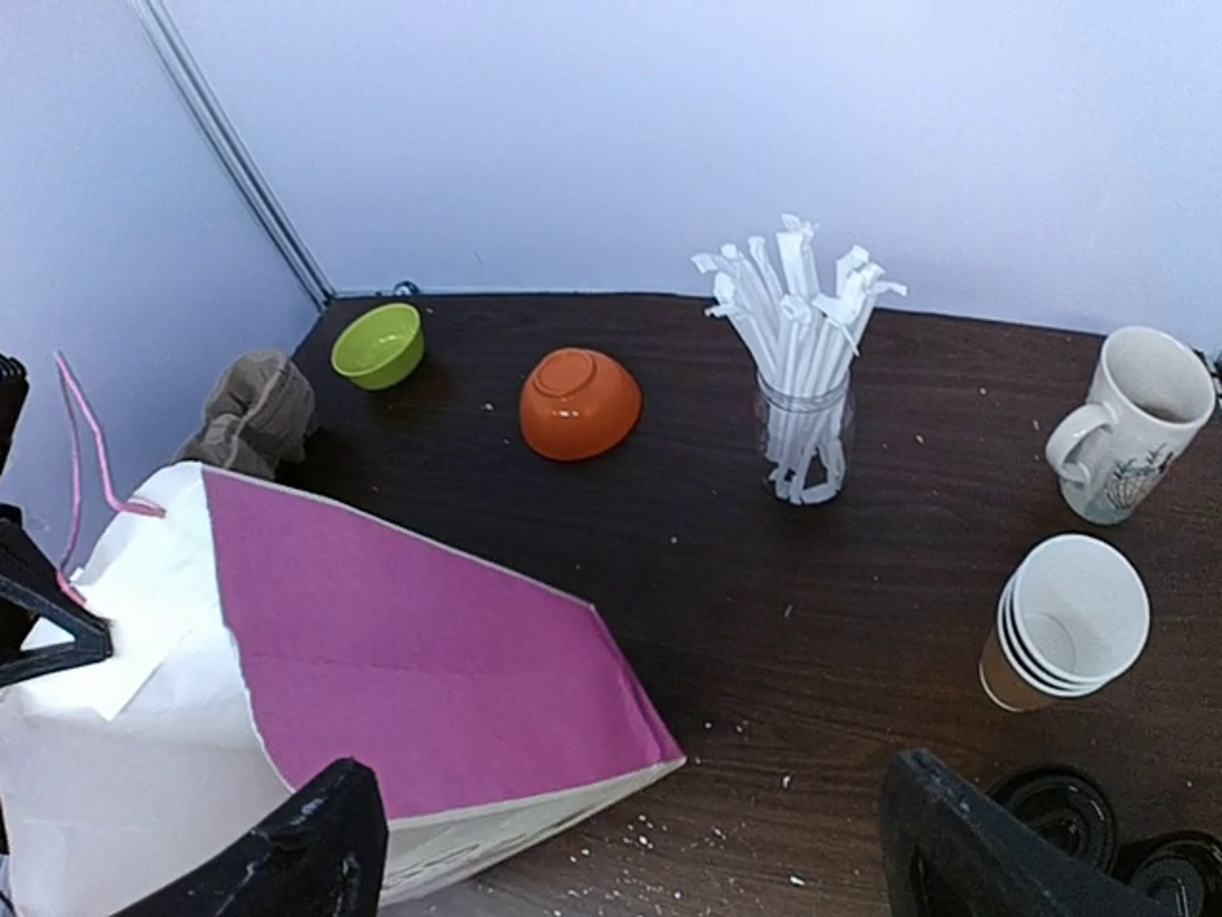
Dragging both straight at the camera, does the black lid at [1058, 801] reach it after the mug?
No
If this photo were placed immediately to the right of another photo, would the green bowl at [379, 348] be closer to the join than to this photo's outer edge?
Yes
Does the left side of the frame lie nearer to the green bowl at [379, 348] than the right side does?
Yes
